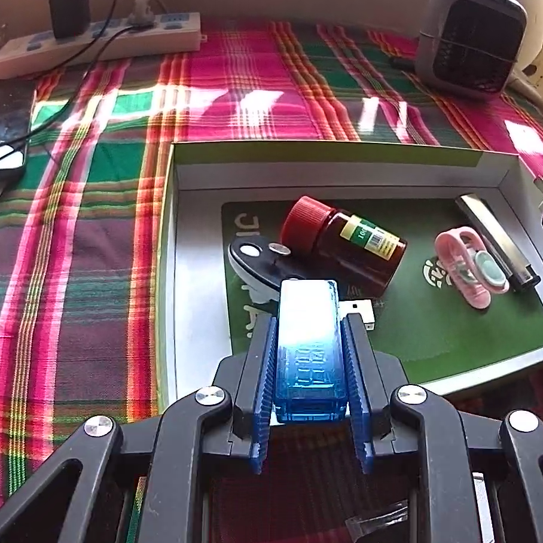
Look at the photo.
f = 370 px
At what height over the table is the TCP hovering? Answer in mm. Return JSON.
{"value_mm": 36}
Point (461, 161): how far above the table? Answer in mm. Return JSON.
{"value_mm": 28}
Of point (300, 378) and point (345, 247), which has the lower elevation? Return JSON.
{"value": "point (345, 247)"}
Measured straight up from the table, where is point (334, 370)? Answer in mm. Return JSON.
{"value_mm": 55}
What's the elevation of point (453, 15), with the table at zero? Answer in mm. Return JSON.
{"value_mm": 92}
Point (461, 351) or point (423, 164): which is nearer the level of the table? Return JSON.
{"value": "point (461, 351)"}
